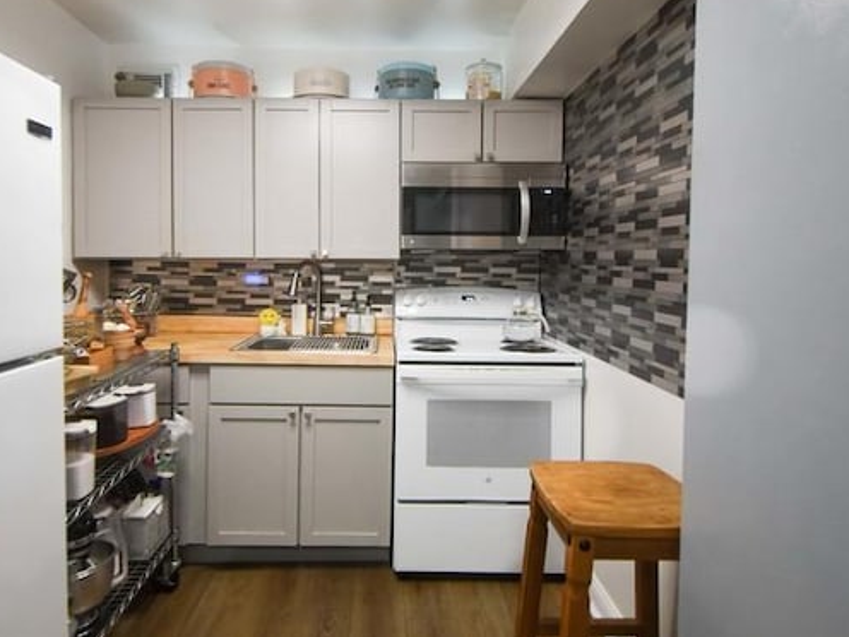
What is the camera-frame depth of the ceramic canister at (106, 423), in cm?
157.2
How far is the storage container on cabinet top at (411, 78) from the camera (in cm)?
256.4
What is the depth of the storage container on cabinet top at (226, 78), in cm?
254.9
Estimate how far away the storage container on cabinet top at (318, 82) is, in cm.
253.5
